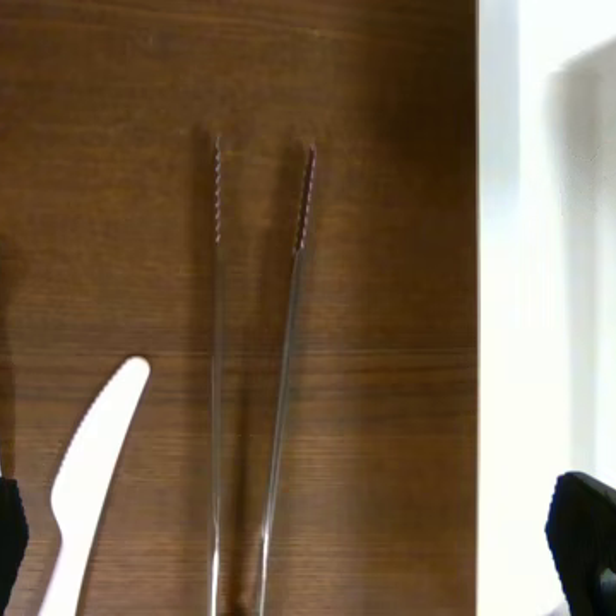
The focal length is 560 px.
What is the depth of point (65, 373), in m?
0.24
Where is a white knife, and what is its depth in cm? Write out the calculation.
Location: (86, 471)
Endpoints: (56, 475), (107, 491)
Span in the image = sqrt((107 - 56)^2 + (491 - 475)^2) = 53 px
Real span ≈ 2.3 cm
Depth = focal length * real span / span in the image = 560 * 2.3 / 53 = 24.3 cm
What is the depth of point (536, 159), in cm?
25.7
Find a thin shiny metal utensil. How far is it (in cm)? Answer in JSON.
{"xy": [310, 170], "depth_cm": 24.9}
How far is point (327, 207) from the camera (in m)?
0.25
